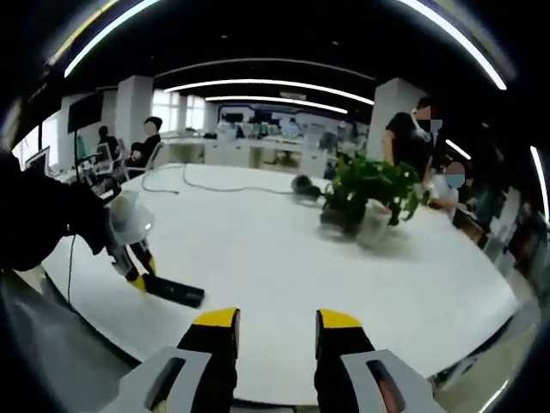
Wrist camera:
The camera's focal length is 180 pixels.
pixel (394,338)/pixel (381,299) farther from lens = Pixel (381,299).
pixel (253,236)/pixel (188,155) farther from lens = Pixel (188,155).
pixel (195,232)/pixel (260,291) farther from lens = Pixel (195,232).
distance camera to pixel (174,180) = 841 millimeters.
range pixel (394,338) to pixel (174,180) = 1068 millimeters.
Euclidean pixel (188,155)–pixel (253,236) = 3179 millimeters.
